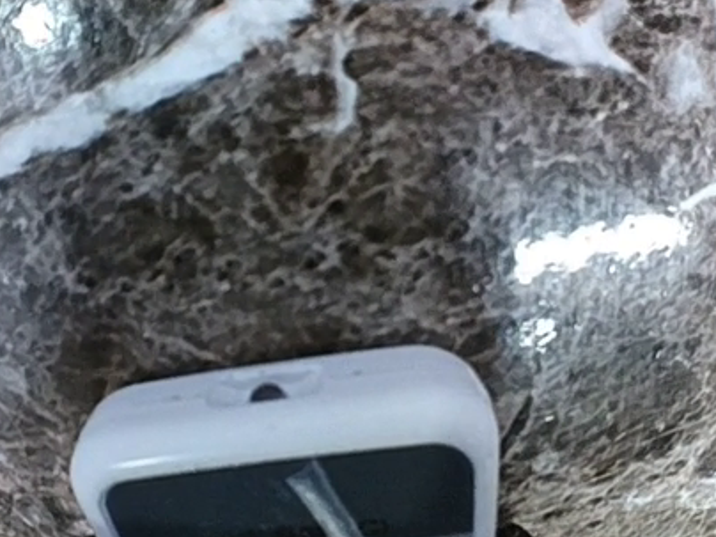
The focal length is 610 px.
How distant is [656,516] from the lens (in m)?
0.101

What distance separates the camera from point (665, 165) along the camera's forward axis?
0.074 m

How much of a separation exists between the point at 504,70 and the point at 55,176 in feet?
0.180

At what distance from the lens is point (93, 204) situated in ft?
0.224

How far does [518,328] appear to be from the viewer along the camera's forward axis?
8.1 cm

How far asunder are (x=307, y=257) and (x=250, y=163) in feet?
0.044

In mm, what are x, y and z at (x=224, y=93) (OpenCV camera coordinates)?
(-15, -20, 65)

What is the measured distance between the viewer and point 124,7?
0.196 feet

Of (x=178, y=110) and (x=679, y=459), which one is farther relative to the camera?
(x=679, y=459)

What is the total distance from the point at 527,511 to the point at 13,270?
0.288 feet

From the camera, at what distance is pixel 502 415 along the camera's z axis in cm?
8.6

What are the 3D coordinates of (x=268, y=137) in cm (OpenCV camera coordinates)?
(-1.0, -1.5, 6.7)

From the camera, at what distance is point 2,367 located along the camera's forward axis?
0.249ft

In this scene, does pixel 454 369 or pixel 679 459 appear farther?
pixel 679 459

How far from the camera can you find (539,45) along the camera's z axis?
0.217ft

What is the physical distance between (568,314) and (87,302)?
64 mm

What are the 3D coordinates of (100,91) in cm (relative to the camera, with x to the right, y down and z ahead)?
(-2.9, -2.0, 6.3)

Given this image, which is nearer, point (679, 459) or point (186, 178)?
point (186, 178)

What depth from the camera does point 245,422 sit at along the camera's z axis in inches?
2.51

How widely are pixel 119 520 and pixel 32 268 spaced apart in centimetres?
3.4

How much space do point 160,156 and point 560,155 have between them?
0.048 metres
